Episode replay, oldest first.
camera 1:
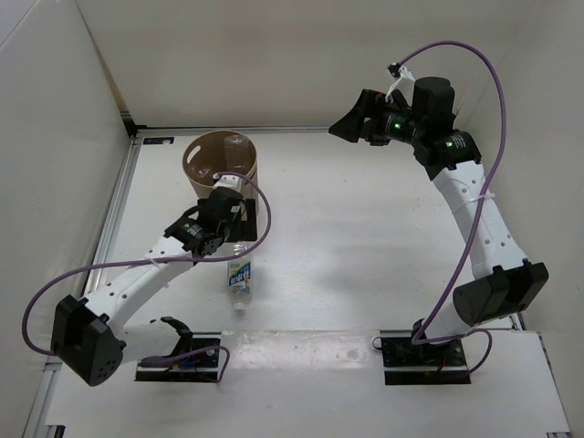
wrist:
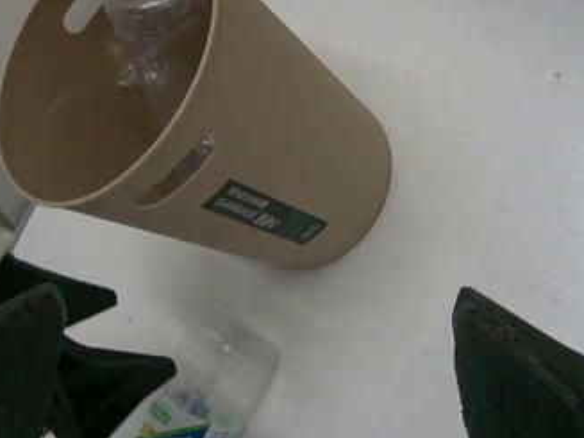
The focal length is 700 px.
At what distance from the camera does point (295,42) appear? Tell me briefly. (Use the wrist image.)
Measured from the camera, point (295,42) is 46.2 cm away.
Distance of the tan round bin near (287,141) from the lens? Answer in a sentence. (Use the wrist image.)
The tan round bin near (287,141) lies at roughly 44.1 cm from the camera.
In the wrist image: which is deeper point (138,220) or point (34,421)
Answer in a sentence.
Seen from the camera, of point (138,220) and point (34,421) the further one is point (138,220).
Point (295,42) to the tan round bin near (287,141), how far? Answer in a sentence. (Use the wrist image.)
Point (295,42) and the tan round bin near (287,141) are 7.2 cm apart.
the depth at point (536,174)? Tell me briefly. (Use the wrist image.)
Point (536,174) has a depth from the camera of 50.4 cm.
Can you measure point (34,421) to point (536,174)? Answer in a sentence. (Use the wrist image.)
Measured point to point, point (34,421) and point (536,174) are 44.1 cm apart.
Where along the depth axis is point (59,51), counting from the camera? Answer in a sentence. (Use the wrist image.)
The distance from the camera to point (59,51) comes out to 50.2 cm.
